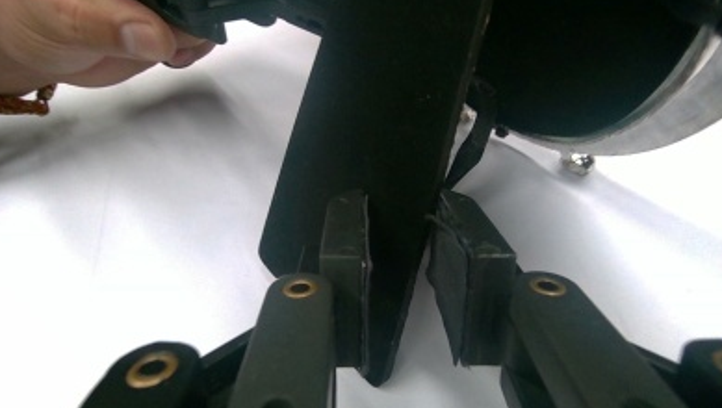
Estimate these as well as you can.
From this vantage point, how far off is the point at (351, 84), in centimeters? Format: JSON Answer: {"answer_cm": 10.9}
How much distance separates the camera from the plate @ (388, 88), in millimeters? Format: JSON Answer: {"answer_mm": 100}
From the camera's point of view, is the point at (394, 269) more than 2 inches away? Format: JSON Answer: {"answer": true}
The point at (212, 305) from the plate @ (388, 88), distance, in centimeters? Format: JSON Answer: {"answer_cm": 10.8}
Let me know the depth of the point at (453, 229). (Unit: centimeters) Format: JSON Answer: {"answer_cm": 7.9}
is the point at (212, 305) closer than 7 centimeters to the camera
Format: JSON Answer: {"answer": false}
